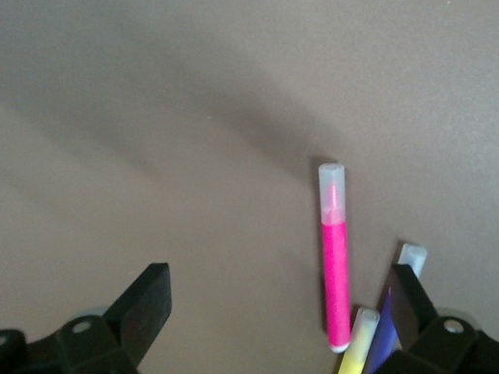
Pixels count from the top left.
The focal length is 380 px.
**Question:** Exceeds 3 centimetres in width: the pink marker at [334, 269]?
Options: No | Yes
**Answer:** No

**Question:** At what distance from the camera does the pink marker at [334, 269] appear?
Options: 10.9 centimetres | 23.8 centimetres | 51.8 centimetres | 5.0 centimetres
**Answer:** 23.8 centimetres

